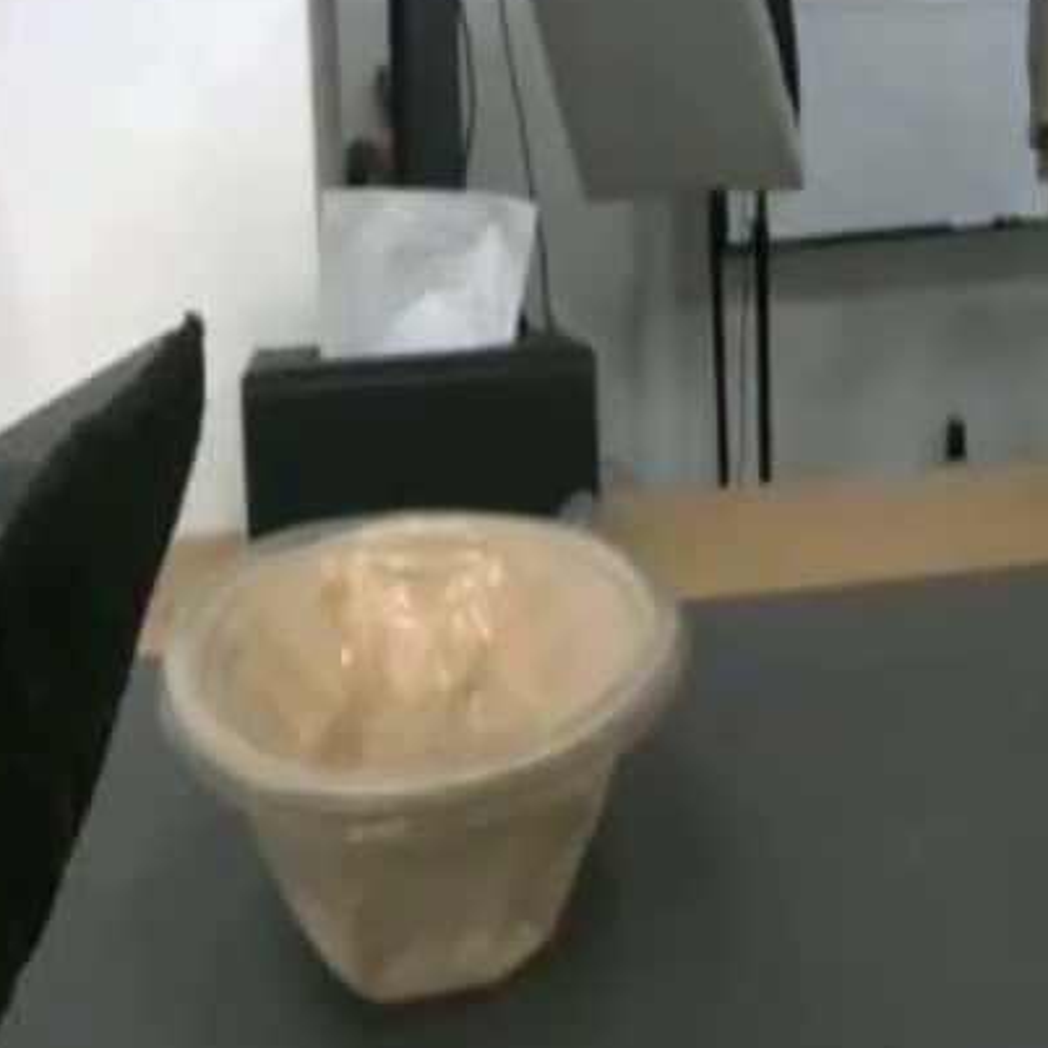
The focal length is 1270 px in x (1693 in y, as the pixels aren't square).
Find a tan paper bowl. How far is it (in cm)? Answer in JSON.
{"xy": [413, 694], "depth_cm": 45.1}
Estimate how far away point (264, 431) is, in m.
0.708
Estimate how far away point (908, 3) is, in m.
2.996
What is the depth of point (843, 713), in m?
0.539
